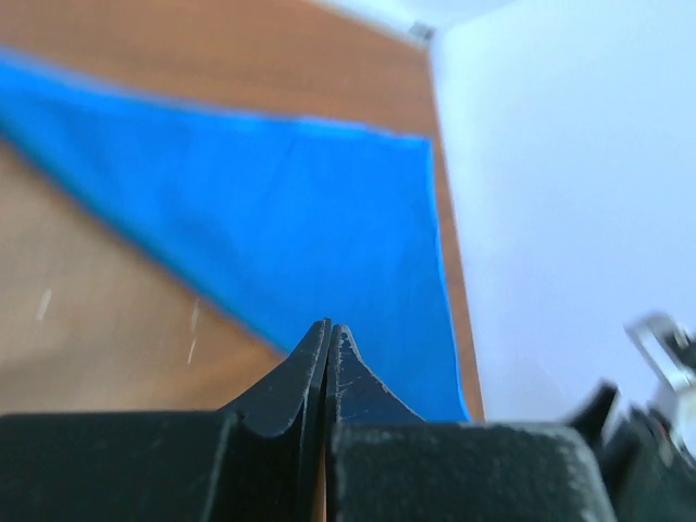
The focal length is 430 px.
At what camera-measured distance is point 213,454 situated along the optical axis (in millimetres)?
32

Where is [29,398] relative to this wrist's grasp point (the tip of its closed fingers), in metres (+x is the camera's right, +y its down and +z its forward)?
(-0.143, 0.038, 0.047)

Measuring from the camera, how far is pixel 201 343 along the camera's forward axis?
0.882 feet

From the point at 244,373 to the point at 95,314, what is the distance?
0.11 metres

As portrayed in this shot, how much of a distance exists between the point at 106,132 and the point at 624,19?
1.917 feet

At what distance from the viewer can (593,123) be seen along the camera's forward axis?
545 millimetres

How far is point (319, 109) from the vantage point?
0.39m

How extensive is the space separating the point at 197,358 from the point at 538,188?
517 millimetres

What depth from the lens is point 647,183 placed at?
0.52 m

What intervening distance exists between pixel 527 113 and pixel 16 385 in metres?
0.62

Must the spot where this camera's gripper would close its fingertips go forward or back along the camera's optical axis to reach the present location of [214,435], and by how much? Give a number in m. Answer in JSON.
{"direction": "back", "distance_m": 0.115}

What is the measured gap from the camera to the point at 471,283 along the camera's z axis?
0.66 metres

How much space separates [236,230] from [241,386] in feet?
0.36

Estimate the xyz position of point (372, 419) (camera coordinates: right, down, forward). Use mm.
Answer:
(3, 27, 74)

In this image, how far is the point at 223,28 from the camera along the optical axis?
1.004 ft

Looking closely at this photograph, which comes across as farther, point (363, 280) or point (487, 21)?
point (487, 21)

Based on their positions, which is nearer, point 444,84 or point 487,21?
point 487,21

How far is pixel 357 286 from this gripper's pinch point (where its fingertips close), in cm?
25.8

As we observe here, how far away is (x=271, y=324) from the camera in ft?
1.03

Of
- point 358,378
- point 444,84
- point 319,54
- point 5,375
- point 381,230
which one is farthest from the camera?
point 444,84

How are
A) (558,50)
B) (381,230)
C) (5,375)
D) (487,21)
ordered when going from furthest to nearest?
(487,21) > (558,50) > (381,230) > (5,375)

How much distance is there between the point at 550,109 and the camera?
0.57 meters

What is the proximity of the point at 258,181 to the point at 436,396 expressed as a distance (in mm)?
345

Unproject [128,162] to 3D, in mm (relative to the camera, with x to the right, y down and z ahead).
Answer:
(-128, -58, 239)

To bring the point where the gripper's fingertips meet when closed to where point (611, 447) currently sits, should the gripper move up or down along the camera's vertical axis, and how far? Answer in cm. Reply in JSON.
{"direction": "down", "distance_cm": 7.4}

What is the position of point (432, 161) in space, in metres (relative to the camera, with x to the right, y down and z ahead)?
(0.104, -0.139, 0.570)

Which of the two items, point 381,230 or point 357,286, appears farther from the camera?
point 381,230
